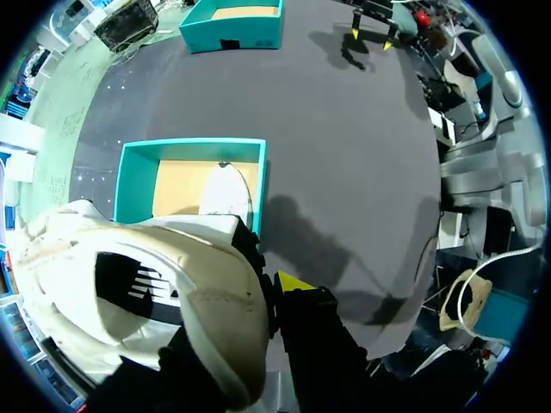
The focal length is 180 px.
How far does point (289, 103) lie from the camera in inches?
16.63

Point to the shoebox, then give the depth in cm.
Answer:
(139,172), 33.6 cm

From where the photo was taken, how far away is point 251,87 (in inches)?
16.58

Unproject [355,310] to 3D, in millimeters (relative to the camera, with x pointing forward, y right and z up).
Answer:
(418, 247, -299)

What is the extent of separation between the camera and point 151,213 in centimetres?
40.3

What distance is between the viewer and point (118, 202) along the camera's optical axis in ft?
0.910

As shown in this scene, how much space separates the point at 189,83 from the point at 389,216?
27.29 inches

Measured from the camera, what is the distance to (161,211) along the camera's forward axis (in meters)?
0.406

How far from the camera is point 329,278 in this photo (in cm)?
41.8

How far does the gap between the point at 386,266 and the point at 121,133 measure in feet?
2.956

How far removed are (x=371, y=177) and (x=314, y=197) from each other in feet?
0.563

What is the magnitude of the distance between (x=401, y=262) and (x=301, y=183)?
390 millimetres

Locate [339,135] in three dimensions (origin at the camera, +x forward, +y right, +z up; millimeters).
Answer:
(423, 183, 182)

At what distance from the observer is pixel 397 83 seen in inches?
16.91

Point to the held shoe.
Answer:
[147,301]

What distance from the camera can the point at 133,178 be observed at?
0.321 metres
